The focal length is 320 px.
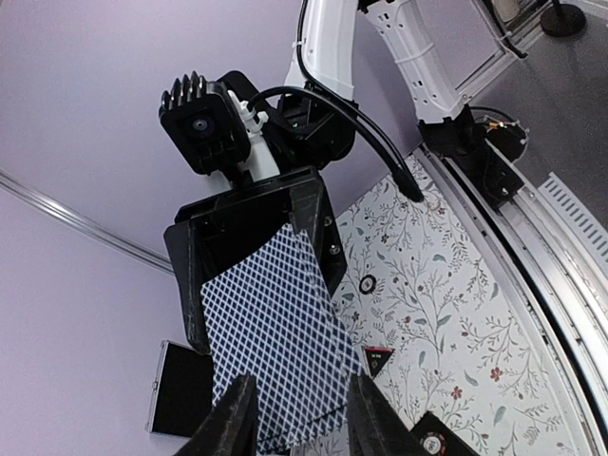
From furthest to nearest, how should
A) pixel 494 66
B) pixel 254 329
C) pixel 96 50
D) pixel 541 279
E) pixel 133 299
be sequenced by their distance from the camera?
pixel 133 299
pixel 494 66
pixel 96 50
pixel 541 279
pixel 254 329

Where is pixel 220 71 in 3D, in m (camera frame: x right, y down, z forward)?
(-0.157, -0.296, 0.569)

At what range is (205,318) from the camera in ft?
0.504

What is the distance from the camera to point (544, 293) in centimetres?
34.5

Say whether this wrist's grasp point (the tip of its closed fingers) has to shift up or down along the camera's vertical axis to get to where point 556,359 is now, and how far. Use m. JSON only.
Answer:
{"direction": "down", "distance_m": 0.119}

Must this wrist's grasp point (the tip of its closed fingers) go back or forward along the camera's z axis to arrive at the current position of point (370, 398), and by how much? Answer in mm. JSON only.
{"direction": "back", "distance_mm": 19}

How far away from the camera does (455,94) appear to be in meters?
0.408

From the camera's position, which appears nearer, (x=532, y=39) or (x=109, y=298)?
(x=532, y=39)

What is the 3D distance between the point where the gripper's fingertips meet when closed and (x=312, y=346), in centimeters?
2.2

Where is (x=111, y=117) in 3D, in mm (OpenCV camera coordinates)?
(-408, -230, 590)

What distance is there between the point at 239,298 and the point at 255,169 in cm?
9.1

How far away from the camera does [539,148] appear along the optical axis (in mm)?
430

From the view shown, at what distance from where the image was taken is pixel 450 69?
0.612m

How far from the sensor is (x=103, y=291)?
700 millimetres

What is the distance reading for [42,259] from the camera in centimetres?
61.2

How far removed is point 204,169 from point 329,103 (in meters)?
0.149

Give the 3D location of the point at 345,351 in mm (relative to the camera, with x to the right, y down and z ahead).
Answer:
(15, 44, 106)

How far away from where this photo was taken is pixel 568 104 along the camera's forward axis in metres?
0.404

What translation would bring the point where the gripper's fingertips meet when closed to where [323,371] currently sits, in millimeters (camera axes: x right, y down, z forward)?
(7, 0, 13)

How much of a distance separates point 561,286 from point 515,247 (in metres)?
0.098

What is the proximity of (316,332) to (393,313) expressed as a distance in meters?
0.454

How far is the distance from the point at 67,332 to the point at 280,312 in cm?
70.4

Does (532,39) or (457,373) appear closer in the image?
(457,373)

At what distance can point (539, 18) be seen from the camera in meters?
0.505

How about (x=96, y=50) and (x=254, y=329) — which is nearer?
(x=254, y=329)

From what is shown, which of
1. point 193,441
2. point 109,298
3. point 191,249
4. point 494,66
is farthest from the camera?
point 109,298

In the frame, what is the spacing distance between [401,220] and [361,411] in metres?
0.572
